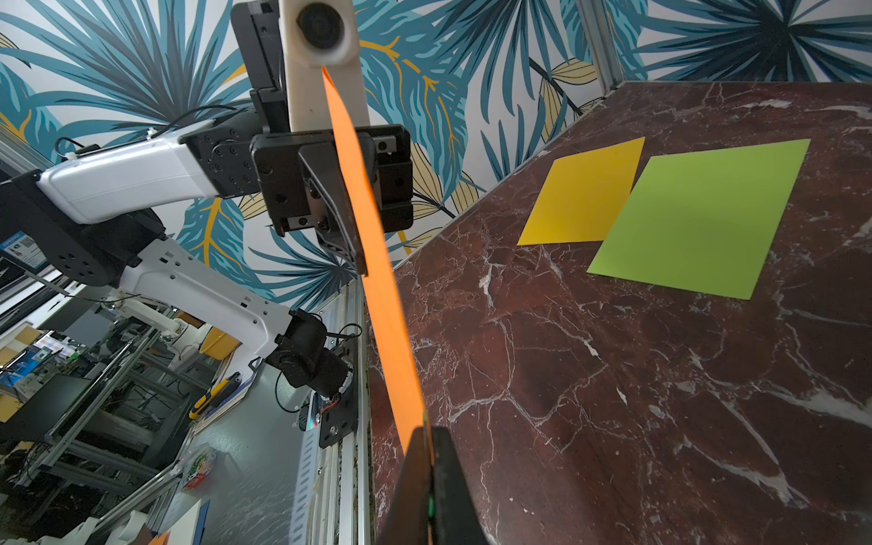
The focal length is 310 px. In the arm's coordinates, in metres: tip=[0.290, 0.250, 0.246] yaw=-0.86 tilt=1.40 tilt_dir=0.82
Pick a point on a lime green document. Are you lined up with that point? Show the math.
Lime green document: pixel (691, 233)
Where the gripper would land if lowered vertically: (430, 443)
Gap right in the image ~ 0.205 m
Gap up in the image ~ 0.254 m
Image right, in the arm's axes = (cos(yaw), sin(yaw)) = (cos(-0.86), sin(-0.86)) = (0.652, -0.758)
Image up, in the arm's axes = (-sin(yaw), cos(yaw)) = (0.758, 0.652)
Move = gap right * image right + gap up * image up = 0.205 * (0.652, -0.758) + 0.254 * (0.758, 0.652) = (0.326, 0.010) m
New position = tip + move = (0.290, 0.250) + (0.326, 0.010) = (0.616, 0.260) m
Distance to move = sqrt(0.326**2 + 0.010**2) = 0.326 m
Lined up (within 0.02 m)? 0.326 >= 0.02, so no
